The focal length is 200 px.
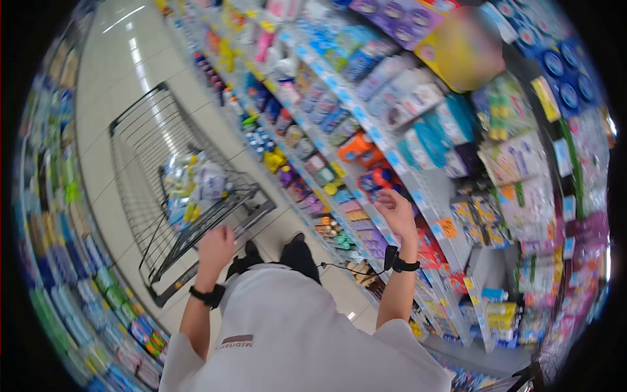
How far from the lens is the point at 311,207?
127.6cm

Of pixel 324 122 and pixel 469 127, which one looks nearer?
pixel 469 127

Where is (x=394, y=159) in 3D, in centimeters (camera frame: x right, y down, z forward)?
(24.5, -11.1, 59.6)

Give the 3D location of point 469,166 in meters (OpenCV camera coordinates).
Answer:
(0.563, -0.103, 0.579)

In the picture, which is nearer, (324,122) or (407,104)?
(407,104)

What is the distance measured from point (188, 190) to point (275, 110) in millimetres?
614

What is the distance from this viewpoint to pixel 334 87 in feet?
1.880

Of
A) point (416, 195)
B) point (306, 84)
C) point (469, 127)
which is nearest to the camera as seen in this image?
point (469, 127)

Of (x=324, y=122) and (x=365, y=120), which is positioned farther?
(x=324, y=122)

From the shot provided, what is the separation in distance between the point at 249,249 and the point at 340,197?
768 mm

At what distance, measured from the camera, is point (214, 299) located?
0.398 meters

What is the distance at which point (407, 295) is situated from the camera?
42.5cm

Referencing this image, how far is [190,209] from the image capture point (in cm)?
85.4

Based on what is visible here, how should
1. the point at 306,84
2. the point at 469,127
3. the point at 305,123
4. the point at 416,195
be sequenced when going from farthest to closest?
the point at 305,123 → the point at 306,84 → the point at 416,195 → the point at 469,127

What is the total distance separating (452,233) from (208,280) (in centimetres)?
76.5

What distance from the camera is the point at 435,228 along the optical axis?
2.039ft

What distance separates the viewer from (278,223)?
4.799 feet

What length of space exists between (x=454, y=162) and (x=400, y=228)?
37.5cm

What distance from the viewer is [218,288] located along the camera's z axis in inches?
16.62

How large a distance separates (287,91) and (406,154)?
568 millimetres

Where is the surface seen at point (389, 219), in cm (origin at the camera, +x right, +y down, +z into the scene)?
(18.7, 6.6, 49.5)

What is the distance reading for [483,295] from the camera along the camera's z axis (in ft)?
2.022

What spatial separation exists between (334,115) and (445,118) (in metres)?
0.412
